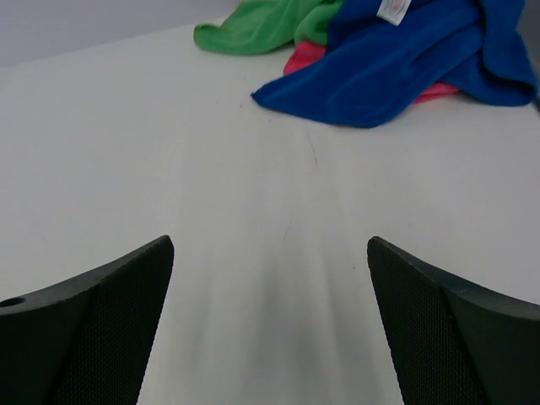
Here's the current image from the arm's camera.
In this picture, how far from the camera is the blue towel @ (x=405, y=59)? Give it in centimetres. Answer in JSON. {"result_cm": 31.1}
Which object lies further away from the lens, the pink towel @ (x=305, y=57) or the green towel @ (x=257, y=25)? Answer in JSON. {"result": "green towel"}
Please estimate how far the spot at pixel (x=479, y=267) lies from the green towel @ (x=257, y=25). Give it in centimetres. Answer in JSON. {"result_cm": 40.1}
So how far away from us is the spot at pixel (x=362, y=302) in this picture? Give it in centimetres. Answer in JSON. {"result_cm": 25.2}
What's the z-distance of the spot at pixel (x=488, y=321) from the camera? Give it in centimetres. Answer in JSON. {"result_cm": 6.9}
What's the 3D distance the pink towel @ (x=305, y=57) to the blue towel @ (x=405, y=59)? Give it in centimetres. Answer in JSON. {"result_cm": 12.8}
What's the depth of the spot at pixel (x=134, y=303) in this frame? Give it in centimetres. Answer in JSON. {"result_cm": 11.3}
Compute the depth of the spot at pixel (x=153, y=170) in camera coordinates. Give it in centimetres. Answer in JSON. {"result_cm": 36.9}
